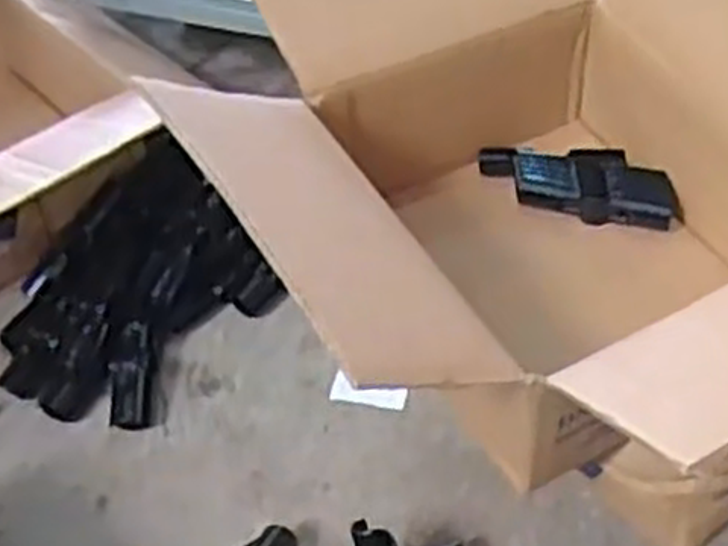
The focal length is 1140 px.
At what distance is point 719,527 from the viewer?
85.5 cm

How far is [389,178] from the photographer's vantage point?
97.9 cm

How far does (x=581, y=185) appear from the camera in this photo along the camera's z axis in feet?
3.138

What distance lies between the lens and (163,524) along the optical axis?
3.107 feet

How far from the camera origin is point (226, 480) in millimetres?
975

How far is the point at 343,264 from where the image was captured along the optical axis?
2.304 ft

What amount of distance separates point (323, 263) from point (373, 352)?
0.078 m

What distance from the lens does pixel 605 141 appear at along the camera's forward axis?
103.3 cm

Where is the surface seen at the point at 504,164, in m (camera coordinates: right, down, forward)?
(0.122, -0.090, 0.975)

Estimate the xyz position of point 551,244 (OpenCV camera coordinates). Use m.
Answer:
(0.164, -0.024, 0.978)

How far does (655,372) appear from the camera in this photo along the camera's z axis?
2.251ft

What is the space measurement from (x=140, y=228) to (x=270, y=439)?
0.796 feet

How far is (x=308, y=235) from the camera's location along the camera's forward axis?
2.326ft

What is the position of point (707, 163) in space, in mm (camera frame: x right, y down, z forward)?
(273, -87, 885)
